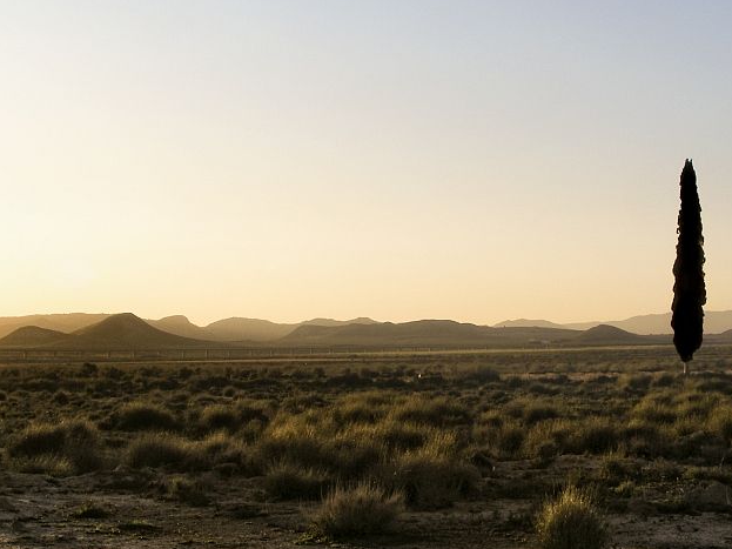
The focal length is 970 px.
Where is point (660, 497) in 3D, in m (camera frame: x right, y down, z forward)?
(4.79, 3.63, 15.82)

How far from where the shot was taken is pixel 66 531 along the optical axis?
44.7 ft

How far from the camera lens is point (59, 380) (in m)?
53.6

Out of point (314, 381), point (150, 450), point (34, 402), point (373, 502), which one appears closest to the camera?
point (373, 502)

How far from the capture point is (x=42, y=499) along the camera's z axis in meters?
16.3

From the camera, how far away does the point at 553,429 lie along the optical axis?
75.4 feet

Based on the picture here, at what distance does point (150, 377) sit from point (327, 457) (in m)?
41.8

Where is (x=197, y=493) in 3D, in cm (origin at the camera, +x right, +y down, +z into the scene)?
(-283, 369, 1650)

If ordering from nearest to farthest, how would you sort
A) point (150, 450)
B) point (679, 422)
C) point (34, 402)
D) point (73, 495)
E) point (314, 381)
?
point (73, 495) → point (150, 450) → point (679, 422) → point (34, 402) → point (314, 381)

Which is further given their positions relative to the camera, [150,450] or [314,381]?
[314,381]

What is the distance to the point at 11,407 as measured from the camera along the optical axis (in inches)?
1462

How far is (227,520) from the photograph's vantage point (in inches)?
589

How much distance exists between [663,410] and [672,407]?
2.55 m

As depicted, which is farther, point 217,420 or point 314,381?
point 314,381

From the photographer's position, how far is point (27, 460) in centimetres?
2020

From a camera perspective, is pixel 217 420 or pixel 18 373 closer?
pixel 217 420

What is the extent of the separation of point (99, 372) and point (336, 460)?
48.9 meters

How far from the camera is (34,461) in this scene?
19805 millimetres

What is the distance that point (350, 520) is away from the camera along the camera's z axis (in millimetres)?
13189

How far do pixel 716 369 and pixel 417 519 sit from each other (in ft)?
184

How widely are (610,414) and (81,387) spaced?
2964 cm

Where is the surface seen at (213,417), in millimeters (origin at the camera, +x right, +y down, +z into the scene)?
(-4300, 4037, 27507)

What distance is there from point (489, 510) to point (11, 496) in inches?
312
